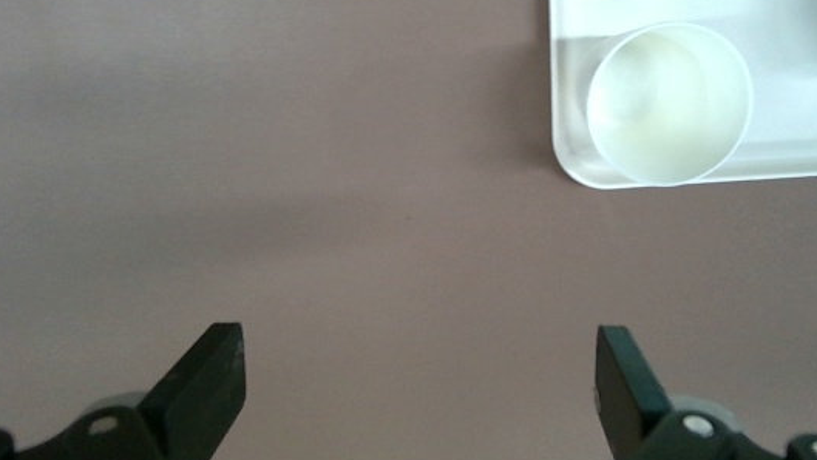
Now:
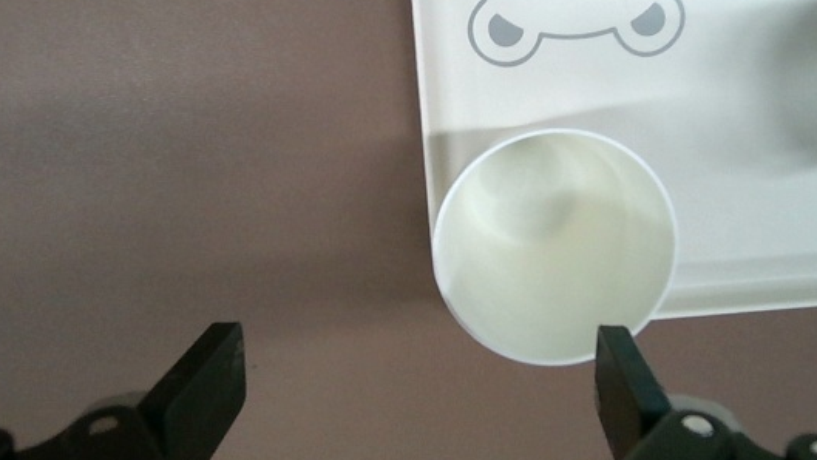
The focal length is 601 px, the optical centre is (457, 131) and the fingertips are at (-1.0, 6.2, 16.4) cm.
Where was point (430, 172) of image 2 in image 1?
[555, 68]
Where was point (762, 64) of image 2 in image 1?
out of view
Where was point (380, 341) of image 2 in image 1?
[507, 198]
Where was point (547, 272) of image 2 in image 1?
[640, 144]
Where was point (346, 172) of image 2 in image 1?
[486, 68]
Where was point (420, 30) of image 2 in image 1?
out of view
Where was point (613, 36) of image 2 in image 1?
out of view
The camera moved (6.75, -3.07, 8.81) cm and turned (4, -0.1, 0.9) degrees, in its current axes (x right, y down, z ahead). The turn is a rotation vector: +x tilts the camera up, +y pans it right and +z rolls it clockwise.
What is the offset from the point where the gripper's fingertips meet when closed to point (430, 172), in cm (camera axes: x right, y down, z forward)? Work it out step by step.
Match in image 1: (555, 68)
Lens distortion: small
With the camera's turn undone = (555, 68) rotated by (-4, 0.1, -0.9) degrees = (555, 109)
Shift in x = 555 − 430 = 125 px
Pixels from centre = 555 − 457 = 98 px
Depth = (focal length × move right − pixels from centre × move ahead) / shift = (601 × 6.75 − 98 × 8.81) / 125 = (4056.75 − 863.38) / 125 = 3193.37 / 125 = 25.5 cm
Right of the camera = (x − centre x) × depth / focal length = (430 − 457) × 25.5 / 601 = -1.1 cm
Down from the camera = (y − centre y) × depth / focal length = (172 − 131) × 25.5 / 601 = 1.7 cm
Offset = (right, down, depth) − fingertips = (-1.1, 1.7, 25.5) − (-1.0, 6.2, 16.4) = (-0.1, -4.5, 9.1) cm
Would closing now pinch that exact spot? no
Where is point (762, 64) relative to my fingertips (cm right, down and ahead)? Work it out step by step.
Match in image 1: out of view, so can't triangulate
Estimated depth ≈ 26.1 cm
Right of the camera ≈ 13.4 cm
Down from the camera ≈ -3.0 cm
Offset = (right, down, depth) − fingertips = (13.4, -3.0, 26.1) − (-1.0, 6.2, 16.4) = (14.4, -9.2, 9.7) cm
Would closing now pinch that exact spot? no
